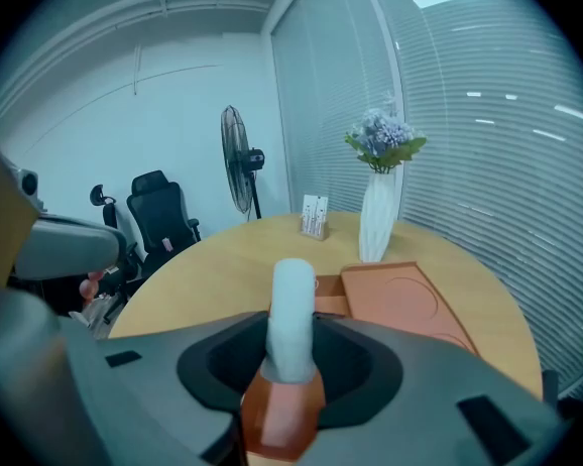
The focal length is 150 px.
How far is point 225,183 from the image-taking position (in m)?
1.455

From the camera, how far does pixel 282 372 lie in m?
0.090

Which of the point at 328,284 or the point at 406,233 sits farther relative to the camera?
the point at 406,233

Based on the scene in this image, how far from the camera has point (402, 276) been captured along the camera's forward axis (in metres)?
0.211

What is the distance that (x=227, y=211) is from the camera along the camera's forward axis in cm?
157.0

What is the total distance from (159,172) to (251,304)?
63.50 inches

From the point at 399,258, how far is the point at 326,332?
0.386m

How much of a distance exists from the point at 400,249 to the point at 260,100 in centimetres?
173.9

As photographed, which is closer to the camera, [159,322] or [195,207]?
[159,322]

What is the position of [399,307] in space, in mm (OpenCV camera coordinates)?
(145, 98, 165)

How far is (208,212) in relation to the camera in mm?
1495

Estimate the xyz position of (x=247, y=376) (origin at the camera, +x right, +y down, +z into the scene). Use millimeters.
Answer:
(-28, 94, 74)

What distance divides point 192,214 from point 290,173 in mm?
1119

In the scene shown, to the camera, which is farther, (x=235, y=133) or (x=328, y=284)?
(x=235, y=133)

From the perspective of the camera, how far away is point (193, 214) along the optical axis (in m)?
1.440

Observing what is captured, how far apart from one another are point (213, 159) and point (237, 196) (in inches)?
23.04

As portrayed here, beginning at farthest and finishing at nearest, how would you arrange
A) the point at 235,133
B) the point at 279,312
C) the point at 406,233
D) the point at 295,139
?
the point at 295,139 → the point at 235,133 → the point at 406,233 → the point at 279,312

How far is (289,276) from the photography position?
0.117 meters

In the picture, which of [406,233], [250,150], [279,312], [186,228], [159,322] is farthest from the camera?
[186,228]

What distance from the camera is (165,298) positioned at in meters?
0.286

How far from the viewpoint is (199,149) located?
4.085 ft

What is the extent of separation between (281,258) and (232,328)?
1.125ft

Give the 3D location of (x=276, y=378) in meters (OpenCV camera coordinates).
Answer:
(-0.011, 0.113, 0.089)
